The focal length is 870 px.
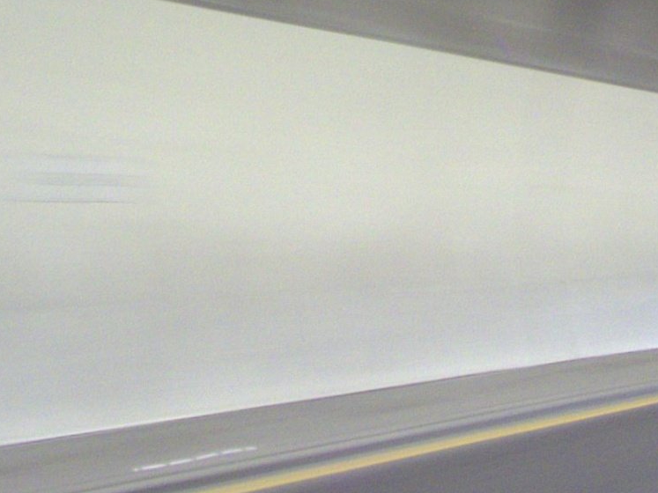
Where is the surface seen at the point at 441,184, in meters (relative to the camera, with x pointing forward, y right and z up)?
(8.39, 1.09, 0.58)

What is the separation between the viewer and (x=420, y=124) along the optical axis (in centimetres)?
815

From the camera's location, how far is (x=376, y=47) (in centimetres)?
757

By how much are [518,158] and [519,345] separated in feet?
6.09

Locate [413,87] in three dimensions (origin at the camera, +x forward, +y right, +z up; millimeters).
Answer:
(7934, 779, 1402)

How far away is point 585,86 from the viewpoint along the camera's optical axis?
930 centimetres

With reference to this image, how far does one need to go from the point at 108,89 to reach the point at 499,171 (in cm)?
418

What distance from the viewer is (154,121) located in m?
6.59

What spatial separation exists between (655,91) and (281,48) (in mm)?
5208

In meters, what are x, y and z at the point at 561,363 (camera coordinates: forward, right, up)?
(8.92, 2.41, -1.15)

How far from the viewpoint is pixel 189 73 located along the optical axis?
668cm

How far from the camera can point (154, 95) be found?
655 centimetres

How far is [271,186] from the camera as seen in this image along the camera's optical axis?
7.27 metres

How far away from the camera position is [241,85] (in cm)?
697

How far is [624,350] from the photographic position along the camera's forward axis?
9.78 metres

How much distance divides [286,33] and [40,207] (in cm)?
232
